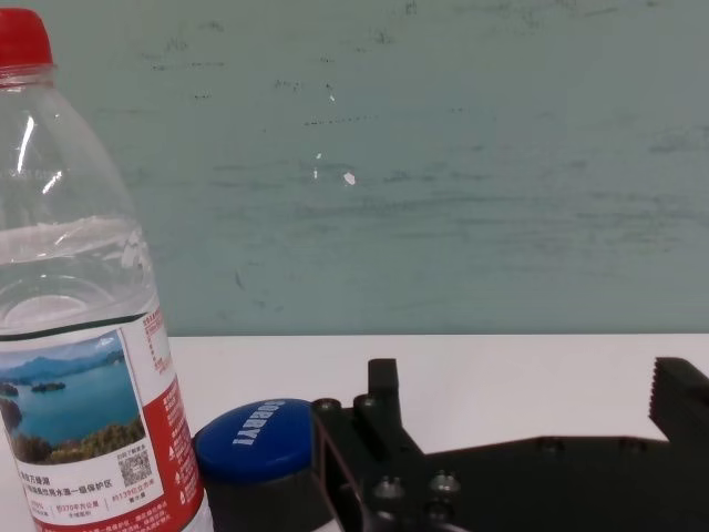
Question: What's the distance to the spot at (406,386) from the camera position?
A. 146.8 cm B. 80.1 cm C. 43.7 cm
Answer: C. 43.7 cm

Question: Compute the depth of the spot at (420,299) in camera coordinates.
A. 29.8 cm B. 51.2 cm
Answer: B. 51.2 cm

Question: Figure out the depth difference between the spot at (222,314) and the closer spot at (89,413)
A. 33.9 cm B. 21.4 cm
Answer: A. 33.9 cm

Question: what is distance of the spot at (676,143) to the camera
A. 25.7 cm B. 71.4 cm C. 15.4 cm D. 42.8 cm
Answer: D. 42.8 cm

